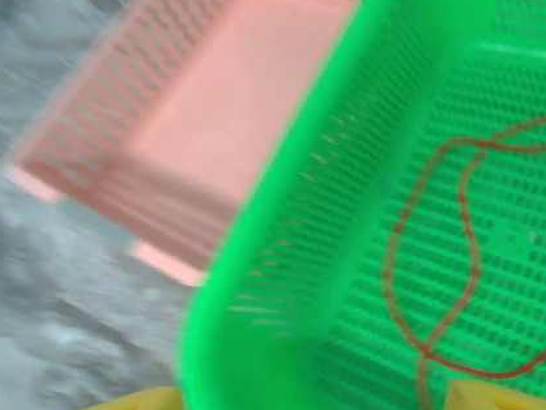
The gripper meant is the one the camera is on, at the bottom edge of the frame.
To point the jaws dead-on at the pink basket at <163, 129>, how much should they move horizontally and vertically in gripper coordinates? 13.0 centimeters left, 5.5 centimeters down
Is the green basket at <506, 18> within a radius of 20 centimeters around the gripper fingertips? nope
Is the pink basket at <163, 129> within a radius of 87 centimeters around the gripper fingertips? yep
